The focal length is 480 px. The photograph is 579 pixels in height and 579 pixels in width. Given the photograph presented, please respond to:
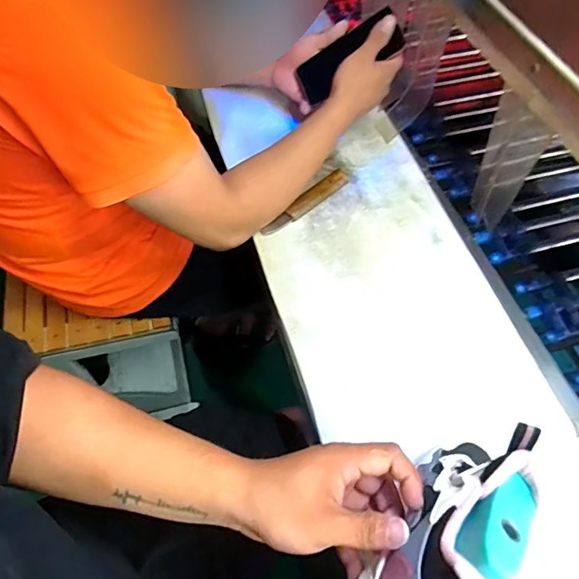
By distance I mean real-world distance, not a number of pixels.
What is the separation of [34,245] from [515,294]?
67.2cm

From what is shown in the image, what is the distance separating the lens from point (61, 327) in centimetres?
85.8

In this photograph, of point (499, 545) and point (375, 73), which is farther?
point (375, 73)

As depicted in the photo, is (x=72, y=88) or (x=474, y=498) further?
(x=72, y=88)

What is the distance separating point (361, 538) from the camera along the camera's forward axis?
34.5 centimetres

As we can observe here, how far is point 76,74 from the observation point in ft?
1.504

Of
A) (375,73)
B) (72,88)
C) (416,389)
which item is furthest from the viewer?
(375,73)

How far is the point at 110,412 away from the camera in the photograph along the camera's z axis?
379mm

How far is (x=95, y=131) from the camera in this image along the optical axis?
19.35 inches

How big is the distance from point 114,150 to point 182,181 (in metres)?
0.078

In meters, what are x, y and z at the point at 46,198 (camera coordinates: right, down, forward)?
(-0.298, -0.112, 0.598)

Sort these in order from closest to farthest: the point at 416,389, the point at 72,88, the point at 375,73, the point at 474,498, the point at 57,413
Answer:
the point at 474,498 < the point at 57,413 < the point at 72,88 < the point at 416,389 < the point at 375,73

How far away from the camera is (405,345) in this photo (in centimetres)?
59.4

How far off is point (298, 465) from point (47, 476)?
0.188 meters

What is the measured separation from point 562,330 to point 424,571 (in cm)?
45.4

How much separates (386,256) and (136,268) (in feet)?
1.271

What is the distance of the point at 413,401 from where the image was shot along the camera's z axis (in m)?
0.556

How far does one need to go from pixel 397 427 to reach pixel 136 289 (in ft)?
1.545

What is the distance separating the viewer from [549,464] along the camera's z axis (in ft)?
1.659

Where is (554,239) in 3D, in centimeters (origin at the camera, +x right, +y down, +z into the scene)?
(40.8, -7.7, 74.1)

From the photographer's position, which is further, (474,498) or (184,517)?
(184,517)

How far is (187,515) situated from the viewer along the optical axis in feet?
1.246

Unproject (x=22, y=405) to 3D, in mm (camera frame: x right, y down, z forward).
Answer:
(-197, 85, 359)
